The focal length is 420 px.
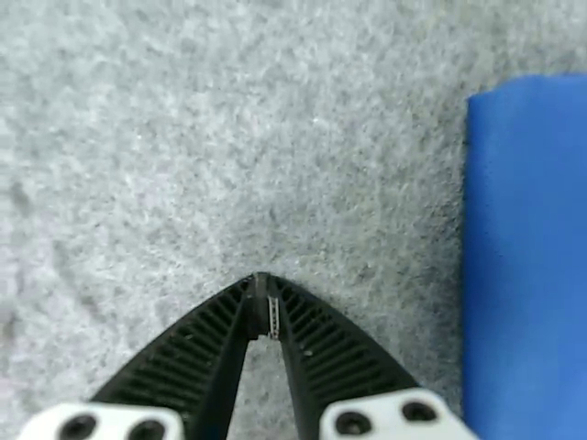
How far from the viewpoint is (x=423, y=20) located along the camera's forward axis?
98 millimetres

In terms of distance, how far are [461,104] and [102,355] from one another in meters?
0.116

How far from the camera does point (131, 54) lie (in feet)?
0.315

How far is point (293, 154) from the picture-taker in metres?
0.104

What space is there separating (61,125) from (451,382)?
0.129 metres

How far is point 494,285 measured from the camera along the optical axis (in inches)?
4.20

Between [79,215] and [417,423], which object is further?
[79,215]

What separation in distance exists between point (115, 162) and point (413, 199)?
7.6 centimetres

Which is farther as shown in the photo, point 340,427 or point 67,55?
point 67,55

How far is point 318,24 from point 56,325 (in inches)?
4.07

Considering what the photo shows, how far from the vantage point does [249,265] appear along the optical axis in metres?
0.112

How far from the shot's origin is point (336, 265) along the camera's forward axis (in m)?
0.114

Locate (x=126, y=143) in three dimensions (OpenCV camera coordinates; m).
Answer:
(-0.038, -0.018, 0.101)

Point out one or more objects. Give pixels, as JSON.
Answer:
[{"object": "blue shirt", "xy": [527, 257]}]

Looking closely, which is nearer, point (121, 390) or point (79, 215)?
point (121, 390)

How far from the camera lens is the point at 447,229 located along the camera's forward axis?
11.3cm

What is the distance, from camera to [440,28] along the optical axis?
9.9 cm

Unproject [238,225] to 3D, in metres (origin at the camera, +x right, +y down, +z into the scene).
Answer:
(-0.012, 0.002, 0.108)
